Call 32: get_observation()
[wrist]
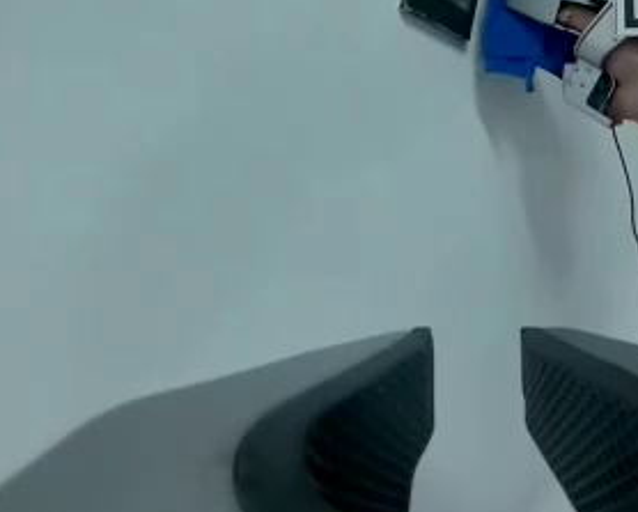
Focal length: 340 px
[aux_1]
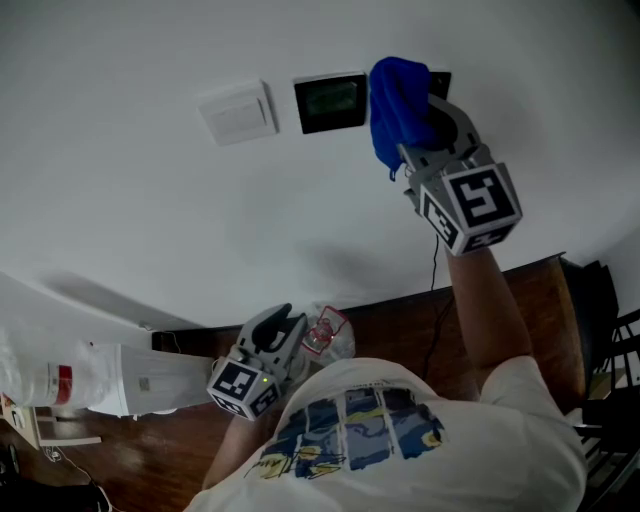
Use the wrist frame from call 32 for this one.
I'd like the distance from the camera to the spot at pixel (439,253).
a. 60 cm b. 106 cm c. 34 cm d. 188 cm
c
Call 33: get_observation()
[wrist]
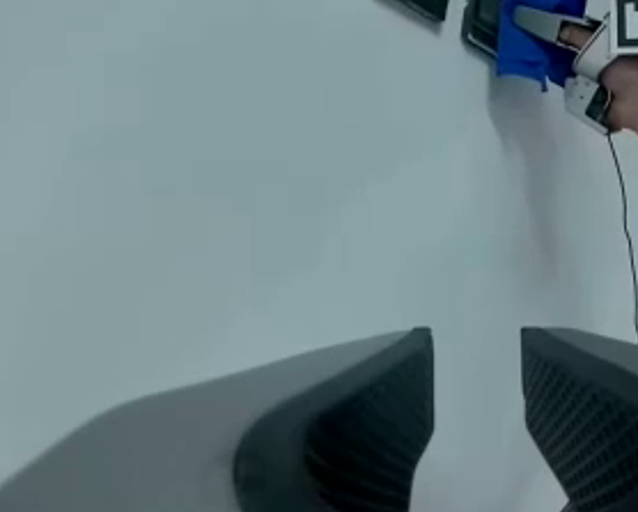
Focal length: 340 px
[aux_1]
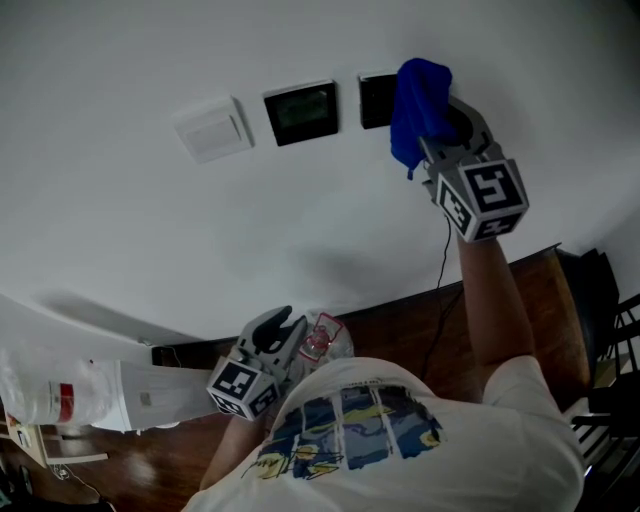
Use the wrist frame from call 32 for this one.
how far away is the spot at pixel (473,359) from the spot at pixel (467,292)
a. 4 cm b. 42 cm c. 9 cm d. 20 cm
c
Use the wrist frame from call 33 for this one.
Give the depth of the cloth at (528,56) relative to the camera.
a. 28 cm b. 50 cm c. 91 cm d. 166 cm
a
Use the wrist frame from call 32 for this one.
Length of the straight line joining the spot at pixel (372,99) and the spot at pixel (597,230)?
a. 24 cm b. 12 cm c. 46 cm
c
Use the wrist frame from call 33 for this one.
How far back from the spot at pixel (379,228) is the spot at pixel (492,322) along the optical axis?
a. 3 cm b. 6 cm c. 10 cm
c
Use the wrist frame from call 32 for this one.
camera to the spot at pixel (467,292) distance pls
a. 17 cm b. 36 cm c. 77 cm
b
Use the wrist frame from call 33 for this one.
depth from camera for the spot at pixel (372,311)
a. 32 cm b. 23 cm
a
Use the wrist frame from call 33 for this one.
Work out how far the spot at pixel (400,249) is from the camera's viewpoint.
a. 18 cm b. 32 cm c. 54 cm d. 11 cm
b
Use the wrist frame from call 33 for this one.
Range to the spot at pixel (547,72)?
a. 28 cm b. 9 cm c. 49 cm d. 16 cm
a
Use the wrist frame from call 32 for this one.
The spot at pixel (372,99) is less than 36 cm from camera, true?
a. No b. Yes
b
